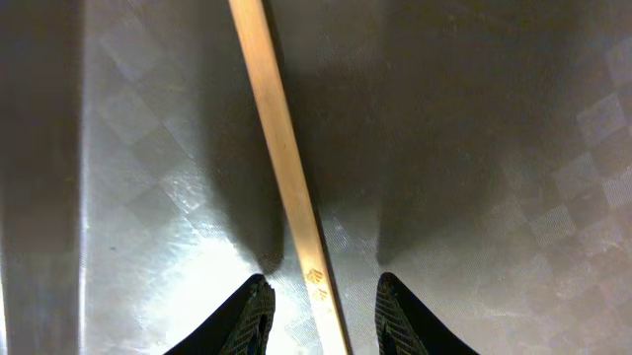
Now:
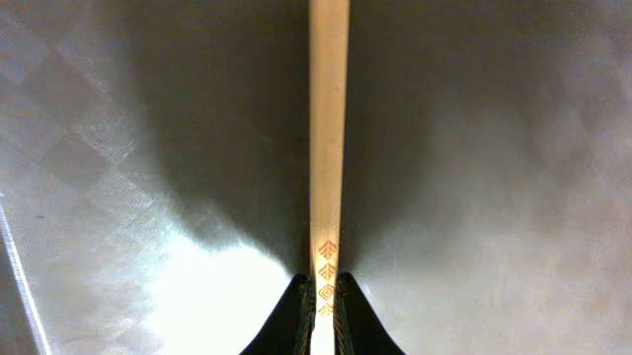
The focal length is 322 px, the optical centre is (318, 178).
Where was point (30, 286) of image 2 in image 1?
[85, 308]
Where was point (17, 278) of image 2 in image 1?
[79, 300]
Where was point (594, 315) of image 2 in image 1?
out of view
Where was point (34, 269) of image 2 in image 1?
[93, 293]
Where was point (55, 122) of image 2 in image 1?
[147, 175]
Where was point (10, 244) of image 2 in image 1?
[83, 269]
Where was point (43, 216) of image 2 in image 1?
[115, 248]
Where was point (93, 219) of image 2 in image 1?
[155, 255]
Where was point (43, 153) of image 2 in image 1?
[131, 197]
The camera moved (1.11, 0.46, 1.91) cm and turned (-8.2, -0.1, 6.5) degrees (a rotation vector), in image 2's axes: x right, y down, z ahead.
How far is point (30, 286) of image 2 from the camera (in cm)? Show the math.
In image 1: (85, 308)
Lens distortion: small
Without the rotation = (85, 308) rotated by (8.2, 0.1, -6.5) degrees = (110, 281)
Disparity in x = 110 - 30 = 80 px
Pixels from centre = 110 - 318 = -208 px
Depth = (focal length × move right - pixels from centre × move ahead) / disparity = (322 × 1.11 - (-208) × 1.91) / 80 = (357.42 - (-397.28)) / 80 = 754.7 / 80 = 9.4 cm
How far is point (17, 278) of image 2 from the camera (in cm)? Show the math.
In image 1: (79, 300)
Lens distortion: small
Without the rotation = (79, 300) rotated by (8.2, 0.1, -6.5) degrees = (103, 274)
Disparity in x = 103 - 17 = 86 px
Pixels from centre = 103 - 318 = -215 px
Depth = (focal length × move right - pixels from centre × move ahead) / disparity = (322 × 1.11 - (-215) × 1.91) / 86 = (357.42 - (-410.65)) / 86 = 768.07 / 86 = 8.9 cm
